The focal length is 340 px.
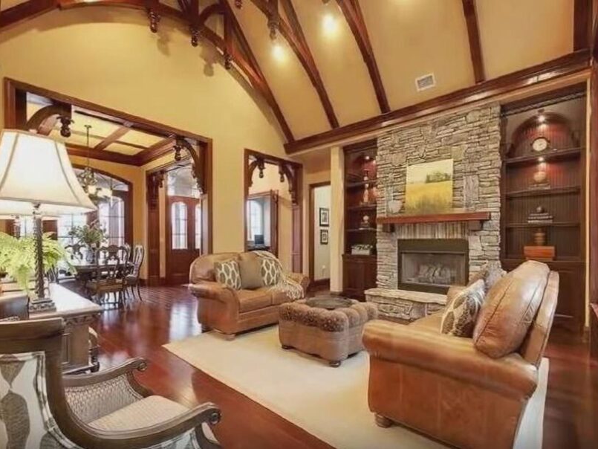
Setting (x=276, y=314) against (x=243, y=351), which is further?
(x=276, y=314)

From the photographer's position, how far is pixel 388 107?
5.77 m

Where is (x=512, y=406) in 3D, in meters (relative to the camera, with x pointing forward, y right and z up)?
(1.65, 1.04, -0.88)

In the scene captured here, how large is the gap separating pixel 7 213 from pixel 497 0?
520 centimetres

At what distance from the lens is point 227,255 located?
4715 mm

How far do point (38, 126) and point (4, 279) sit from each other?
2.50 meters

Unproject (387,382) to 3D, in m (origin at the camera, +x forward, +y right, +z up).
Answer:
(2.07, 0.54, -0.96)

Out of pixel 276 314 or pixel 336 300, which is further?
pixel 276 314

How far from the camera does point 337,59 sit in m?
5.66

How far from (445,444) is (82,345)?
2077 millimetres

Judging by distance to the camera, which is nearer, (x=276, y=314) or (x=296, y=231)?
(x=276, y=314)

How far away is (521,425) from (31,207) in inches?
124

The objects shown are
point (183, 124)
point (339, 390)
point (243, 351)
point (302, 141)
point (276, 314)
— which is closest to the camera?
point (339, 390)

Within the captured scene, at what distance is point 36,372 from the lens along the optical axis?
2.57ft

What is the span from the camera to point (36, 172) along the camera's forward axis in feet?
4.72

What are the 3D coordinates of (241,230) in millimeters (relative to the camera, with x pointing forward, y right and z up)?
(6375, -1094, -118)

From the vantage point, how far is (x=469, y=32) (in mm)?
4340

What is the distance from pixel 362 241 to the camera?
6.97m

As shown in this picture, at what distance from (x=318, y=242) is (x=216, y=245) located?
9.27ft

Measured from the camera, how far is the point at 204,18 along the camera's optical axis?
18.3ft

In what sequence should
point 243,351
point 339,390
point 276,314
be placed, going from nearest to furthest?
point 339,390 → point 243,351 → point 276,314

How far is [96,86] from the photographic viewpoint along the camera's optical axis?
14.8ft

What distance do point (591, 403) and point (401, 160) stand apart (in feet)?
13.4
